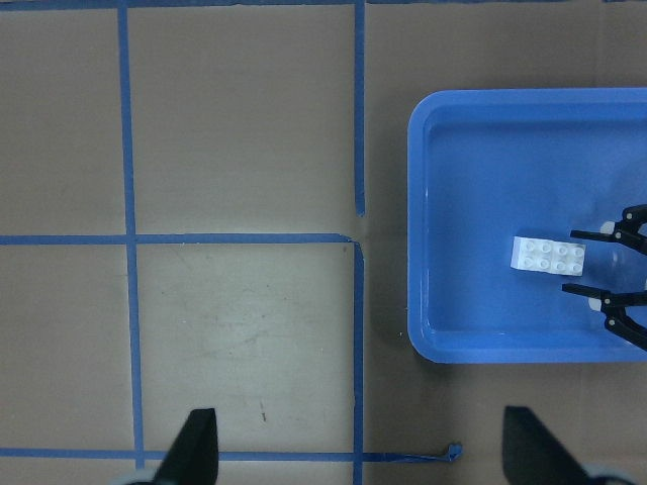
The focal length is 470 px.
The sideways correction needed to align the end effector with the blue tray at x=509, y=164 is 17 cm to the right.
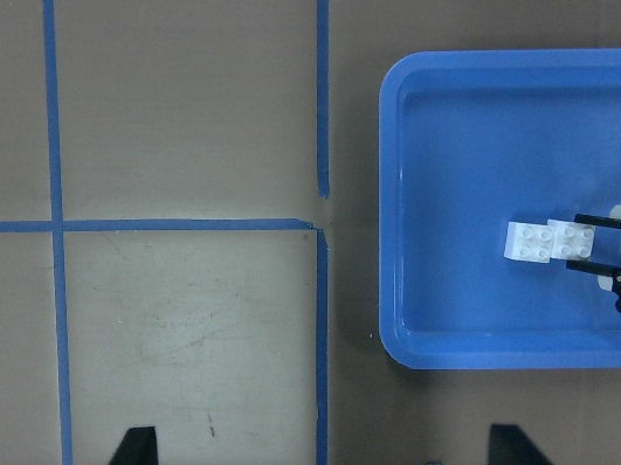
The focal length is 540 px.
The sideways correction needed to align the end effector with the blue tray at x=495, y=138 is 17 cm to the right.
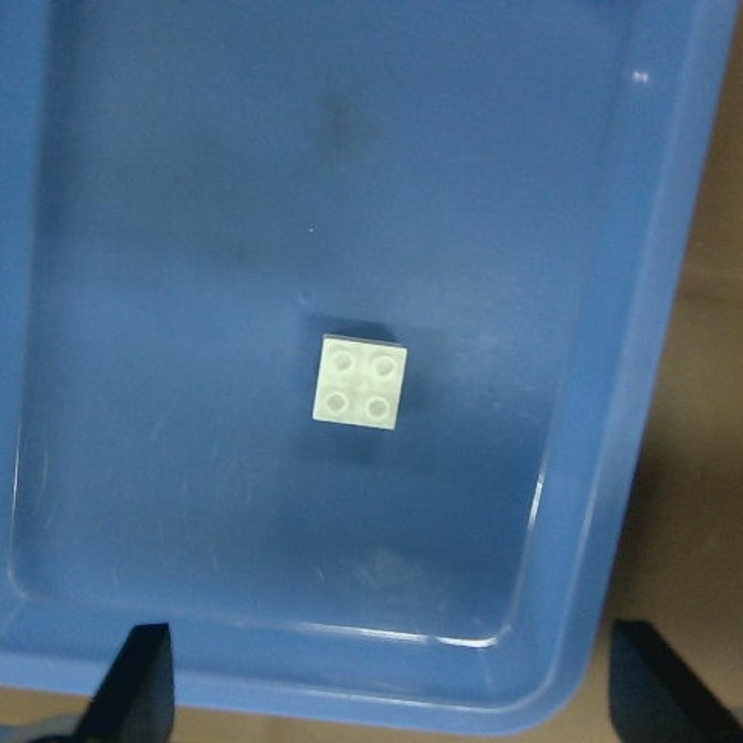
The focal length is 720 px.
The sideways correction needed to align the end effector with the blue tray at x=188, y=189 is 7 cm to the left.
